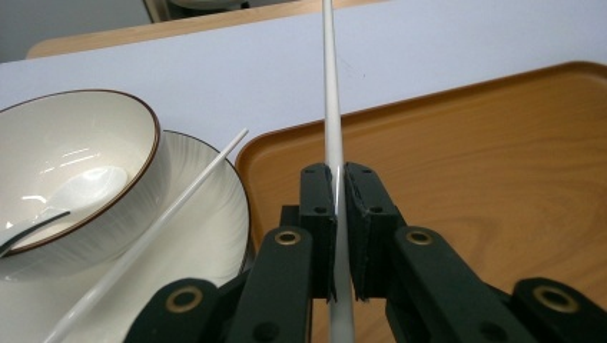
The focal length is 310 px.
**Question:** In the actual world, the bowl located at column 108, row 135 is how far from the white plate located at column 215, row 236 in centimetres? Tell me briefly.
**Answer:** Around 9.6 centimetres, point to point.

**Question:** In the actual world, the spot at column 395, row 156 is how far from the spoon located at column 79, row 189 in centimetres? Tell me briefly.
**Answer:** Around 22.3 centimetres, point to point.

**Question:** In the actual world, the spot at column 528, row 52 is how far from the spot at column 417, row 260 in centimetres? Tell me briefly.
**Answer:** Around 39.8 centimetres, point to point.

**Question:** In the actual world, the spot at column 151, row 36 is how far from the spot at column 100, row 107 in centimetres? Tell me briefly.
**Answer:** Around 26.7 centimetres, point to point.

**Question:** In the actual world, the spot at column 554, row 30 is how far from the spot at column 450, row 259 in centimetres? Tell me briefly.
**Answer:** Around 46.1 centimetres, point to point.

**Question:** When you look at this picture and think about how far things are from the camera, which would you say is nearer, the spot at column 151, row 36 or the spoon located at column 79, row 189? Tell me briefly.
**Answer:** That's the spoon located at column 79, row 189.

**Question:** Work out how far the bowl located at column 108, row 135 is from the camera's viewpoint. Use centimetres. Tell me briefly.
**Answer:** Somewhere near 20.0 centimetres.

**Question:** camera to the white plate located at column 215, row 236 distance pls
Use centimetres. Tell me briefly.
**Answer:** Roughly 19.6 centimetres from the viewpoint.

